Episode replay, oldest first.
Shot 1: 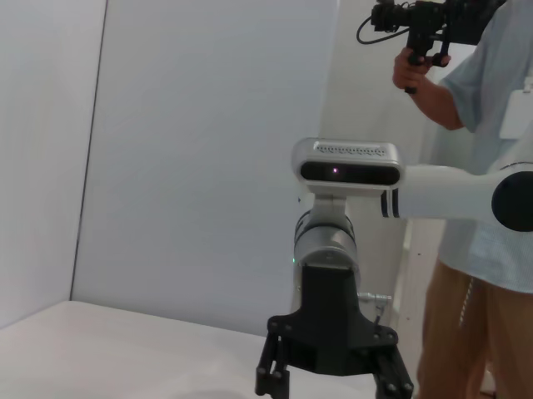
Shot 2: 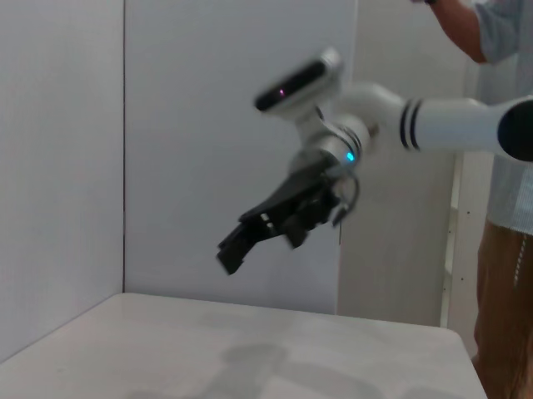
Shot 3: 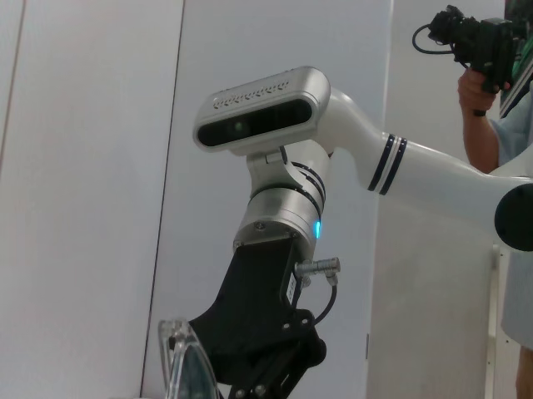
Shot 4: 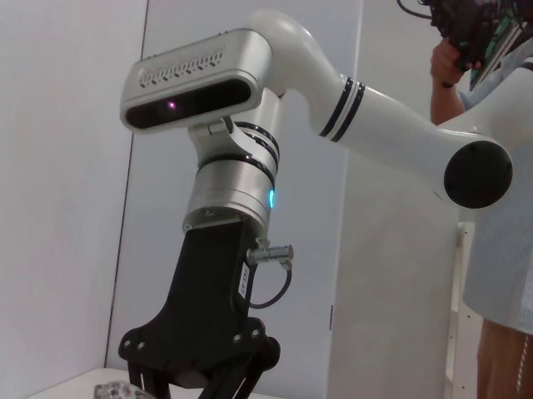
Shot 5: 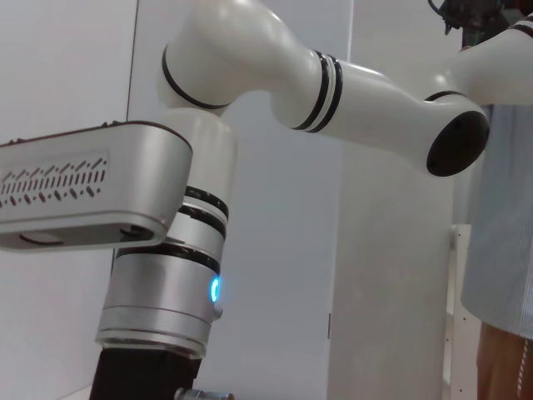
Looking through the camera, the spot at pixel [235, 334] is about 0.885 meters away.
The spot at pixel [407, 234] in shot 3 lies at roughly 1.871 meters from the camera.
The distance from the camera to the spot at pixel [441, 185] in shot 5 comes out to 1.907 meters.
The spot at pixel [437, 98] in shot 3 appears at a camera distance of 1.916 meters.
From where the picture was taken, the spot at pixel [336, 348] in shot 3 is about 0.881 meters away.
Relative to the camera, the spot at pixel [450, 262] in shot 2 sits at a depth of 1.873 meters.
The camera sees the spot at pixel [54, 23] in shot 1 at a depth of 0.740 meters.
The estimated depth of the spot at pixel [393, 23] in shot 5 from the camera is 1.929 meters.
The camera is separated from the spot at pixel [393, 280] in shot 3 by 1.853 meters.
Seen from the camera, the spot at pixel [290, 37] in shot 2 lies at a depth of 0.867 meters.
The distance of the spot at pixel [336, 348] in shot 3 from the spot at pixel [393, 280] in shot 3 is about 1.033 meters.
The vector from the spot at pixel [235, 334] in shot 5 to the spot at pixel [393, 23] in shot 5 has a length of 1.485 meters.
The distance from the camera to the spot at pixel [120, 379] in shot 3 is 0.852 meters.
